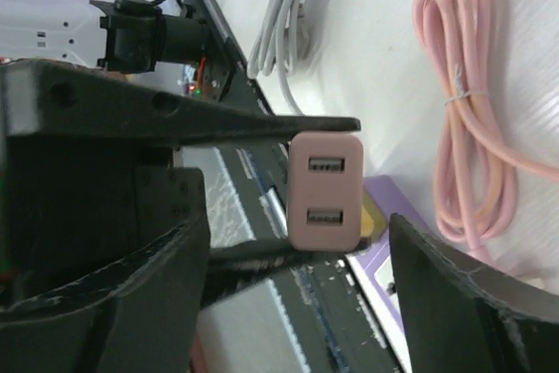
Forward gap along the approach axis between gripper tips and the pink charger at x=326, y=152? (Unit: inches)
0.6 in forward.
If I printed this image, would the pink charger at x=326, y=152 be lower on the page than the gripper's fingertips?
No.
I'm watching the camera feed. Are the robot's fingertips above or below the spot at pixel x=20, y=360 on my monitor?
Above.
